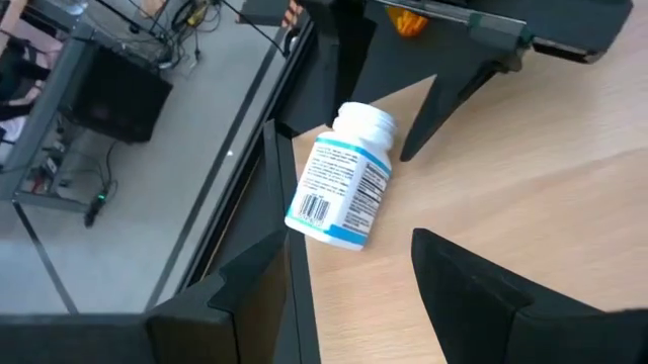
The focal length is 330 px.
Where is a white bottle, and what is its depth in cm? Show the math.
Pixel: (347, 171)
Edges: (321, 241), (372, 106)
Apparent span = sqrt((372 - 321)^2 + (241 - 106)^2) = 144 px
True span: about 8.0 cm
Depth = focal length * true span / apparent span = 330 * 8.0 / 144 = 18.3 cm
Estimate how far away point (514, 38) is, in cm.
13.4
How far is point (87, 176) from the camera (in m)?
2.44
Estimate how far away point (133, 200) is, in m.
2.11
